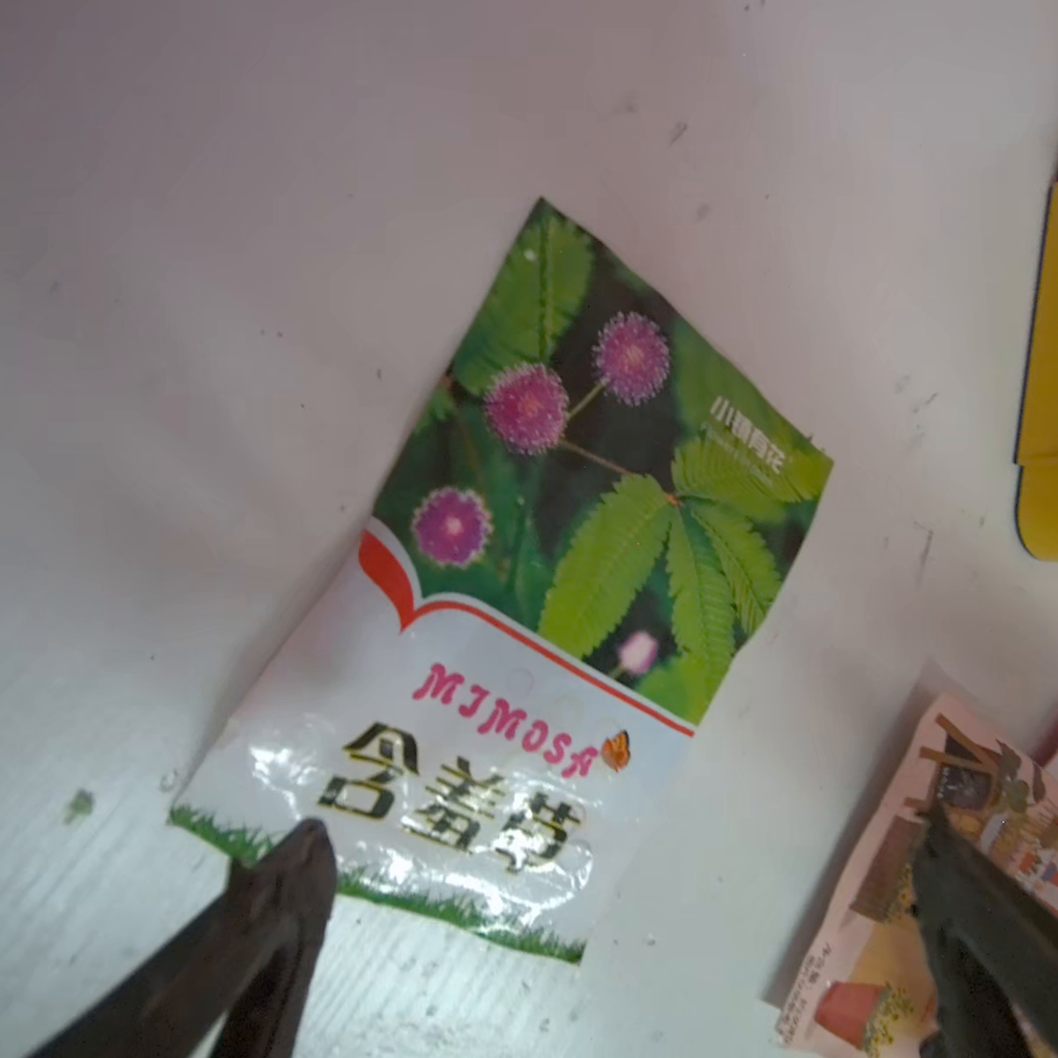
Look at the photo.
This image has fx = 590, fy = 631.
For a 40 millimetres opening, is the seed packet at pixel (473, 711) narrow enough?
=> No.
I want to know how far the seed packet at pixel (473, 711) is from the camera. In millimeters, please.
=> 141 millimetres.
